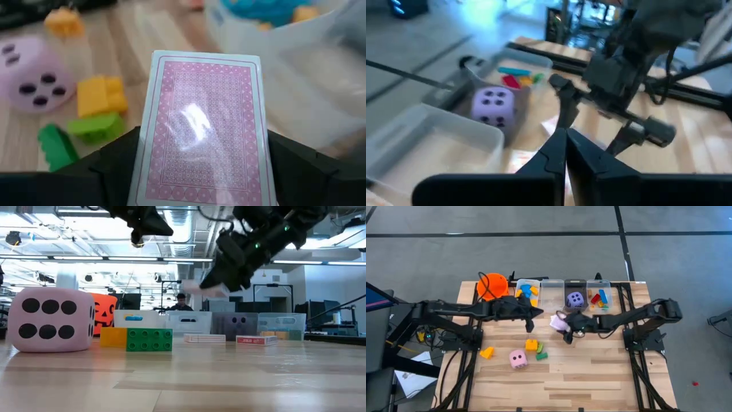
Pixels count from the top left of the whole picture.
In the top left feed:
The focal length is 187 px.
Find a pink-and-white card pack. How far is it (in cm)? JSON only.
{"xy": [201, 127], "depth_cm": 9.5}
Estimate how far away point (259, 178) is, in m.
0.085
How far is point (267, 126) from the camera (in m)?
0.237
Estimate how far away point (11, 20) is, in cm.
40.6
